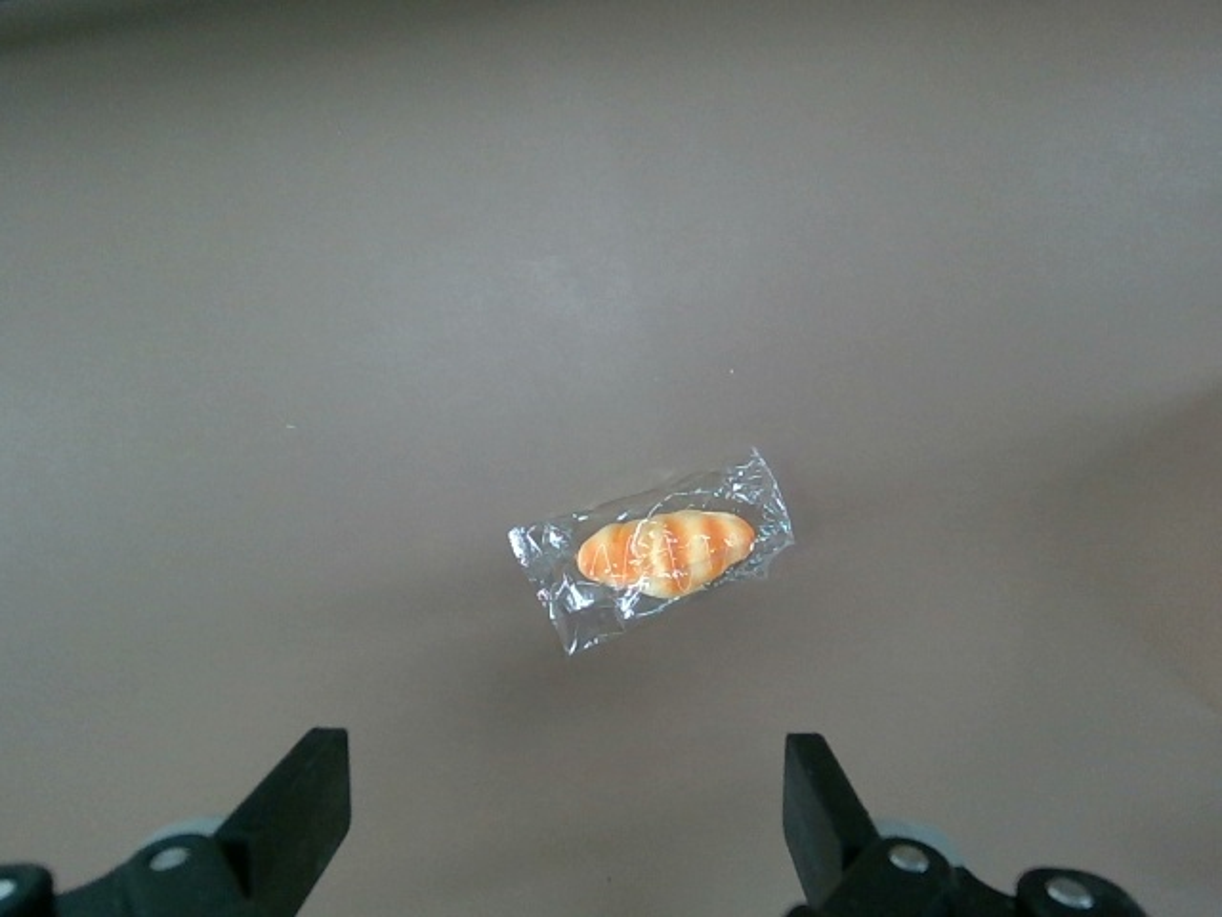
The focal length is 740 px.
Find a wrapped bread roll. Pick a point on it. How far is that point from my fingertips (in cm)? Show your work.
Where the fingertips would meet: pixel (561, 705), depth ≈ 16.3 cm
Wrapped bread roll: pixel (659, 551), depth ≈ 55.4 cm
Ahead = object depth − fingertip depth = 55.4 − 16.3 = 39.1 cm
Right of the fingertips ≈ 4.4 cm
Down from the fingertips ≈ 0.9 cm
Total distance = √(ahead² + right² + down²) = √(39.1² + 4.4² + 0.9²) = 39.4 cm
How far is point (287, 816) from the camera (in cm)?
12.1
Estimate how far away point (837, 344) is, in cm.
56.4
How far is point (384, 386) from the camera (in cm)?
55.2
